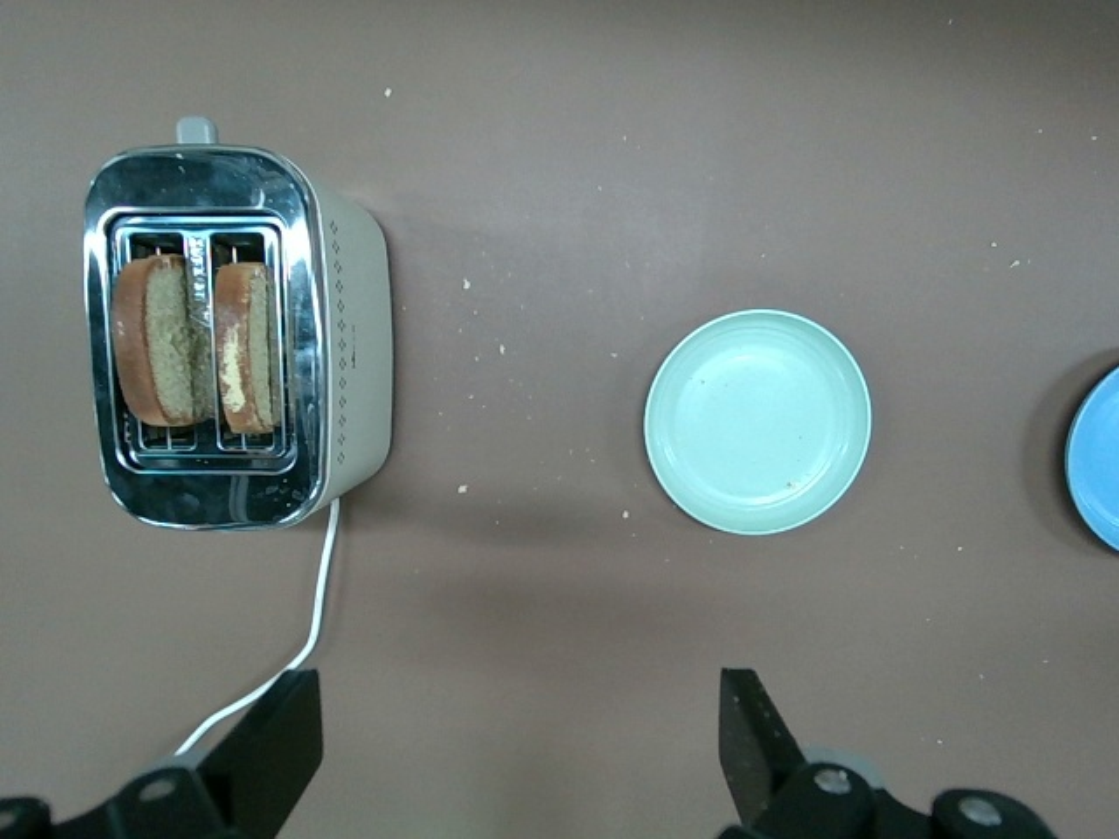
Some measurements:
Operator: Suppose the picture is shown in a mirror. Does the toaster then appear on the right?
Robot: yes
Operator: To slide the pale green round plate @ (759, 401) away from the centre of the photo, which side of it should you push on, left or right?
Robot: left
